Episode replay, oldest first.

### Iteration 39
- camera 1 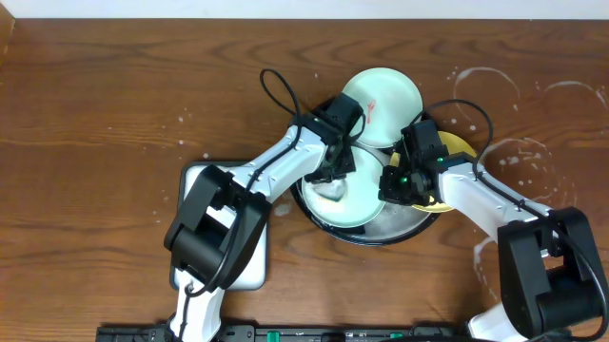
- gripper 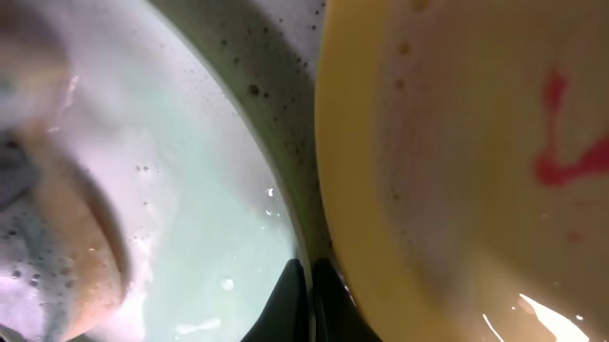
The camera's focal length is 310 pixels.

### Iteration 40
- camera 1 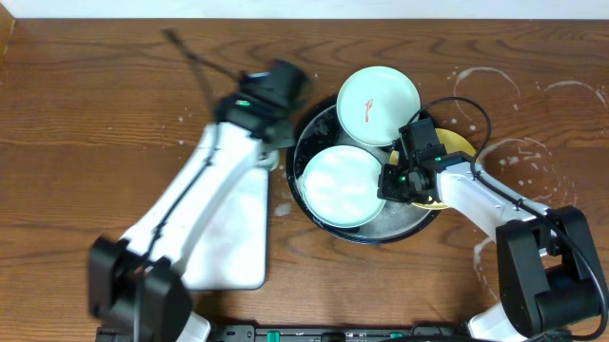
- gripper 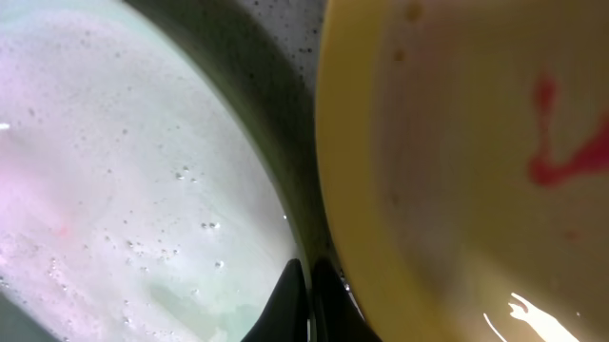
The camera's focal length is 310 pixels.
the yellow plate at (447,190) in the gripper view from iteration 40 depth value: 3.2 in
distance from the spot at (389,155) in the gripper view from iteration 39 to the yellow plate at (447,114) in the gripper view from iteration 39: 0.7 in
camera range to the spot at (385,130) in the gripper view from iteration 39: 3.1 in
